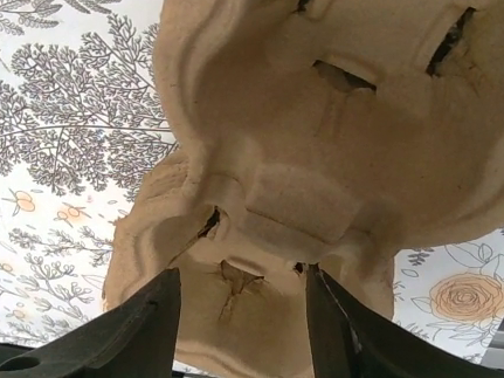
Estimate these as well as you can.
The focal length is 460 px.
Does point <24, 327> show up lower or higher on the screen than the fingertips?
lower
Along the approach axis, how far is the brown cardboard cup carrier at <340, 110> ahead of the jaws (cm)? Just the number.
3.9
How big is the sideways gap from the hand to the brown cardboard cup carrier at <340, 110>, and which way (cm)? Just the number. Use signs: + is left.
-3.1
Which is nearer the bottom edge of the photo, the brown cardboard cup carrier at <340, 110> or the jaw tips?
the jaw tips
